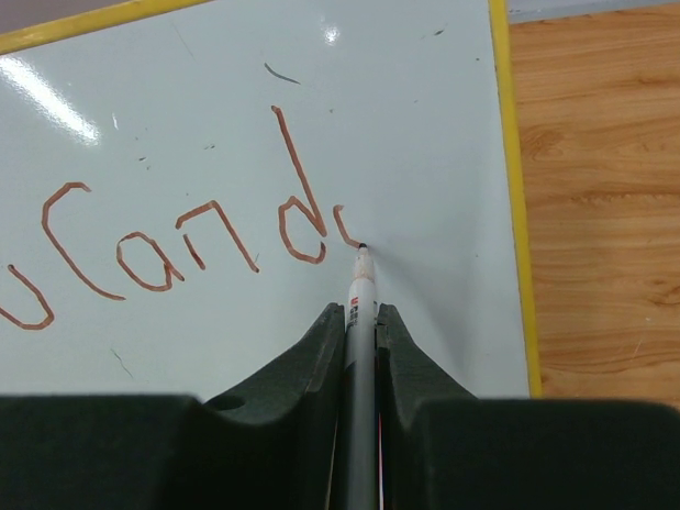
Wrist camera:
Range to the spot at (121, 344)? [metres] about 0.224 m
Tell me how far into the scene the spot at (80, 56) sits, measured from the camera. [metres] about 0.170 m
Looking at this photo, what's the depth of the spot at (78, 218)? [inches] about 7.8 in
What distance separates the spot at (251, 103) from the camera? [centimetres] about 17.0 cm
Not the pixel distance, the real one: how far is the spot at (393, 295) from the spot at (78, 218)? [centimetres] about 13.0 cm
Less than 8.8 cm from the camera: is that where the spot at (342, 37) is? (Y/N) N
